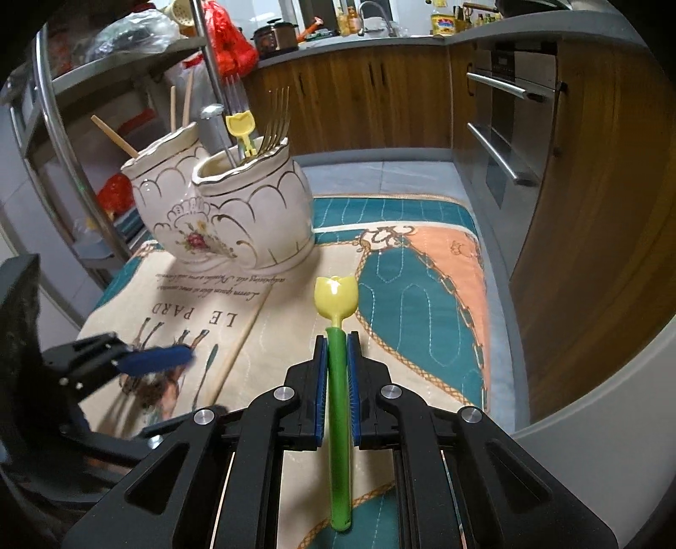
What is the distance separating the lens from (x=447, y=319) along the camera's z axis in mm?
159

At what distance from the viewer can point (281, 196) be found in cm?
17.1

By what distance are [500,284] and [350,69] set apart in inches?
50.69

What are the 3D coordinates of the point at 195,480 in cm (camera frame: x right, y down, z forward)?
(-3.5, 4.9, 4.2)

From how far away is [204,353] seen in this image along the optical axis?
0.568 ft

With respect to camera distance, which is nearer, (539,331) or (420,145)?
(539,331)

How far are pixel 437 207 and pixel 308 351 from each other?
7.18 inches

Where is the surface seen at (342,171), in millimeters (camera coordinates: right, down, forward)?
(21, -652, 1479)

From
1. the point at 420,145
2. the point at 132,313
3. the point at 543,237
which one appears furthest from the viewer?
the point at 420,145

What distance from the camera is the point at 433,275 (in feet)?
0.606

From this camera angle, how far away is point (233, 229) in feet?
0.561

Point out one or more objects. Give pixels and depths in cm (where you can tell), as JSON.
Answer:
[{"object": "white ceramic two-pot utensil holder", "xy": [237, 220], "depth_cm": 16.6}, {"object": "metal shelf rack", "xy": [55, 139]}, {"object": "oven", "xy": [507, 127], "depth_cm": 51.2}, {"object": "single wooden chopstick", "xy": [235, 359], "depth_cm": 16.6}]

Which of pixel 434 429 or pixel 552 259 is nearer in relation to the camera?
pixel 434 429

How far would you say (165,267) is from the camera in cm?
25.8

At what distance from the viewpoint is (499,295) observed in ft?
2.313

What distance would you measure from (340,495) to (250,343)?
0.392ft

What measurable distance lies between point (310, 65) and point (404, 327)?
60.41 inches

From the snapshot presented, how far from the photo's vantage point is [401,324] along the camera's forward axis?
0.164 meters
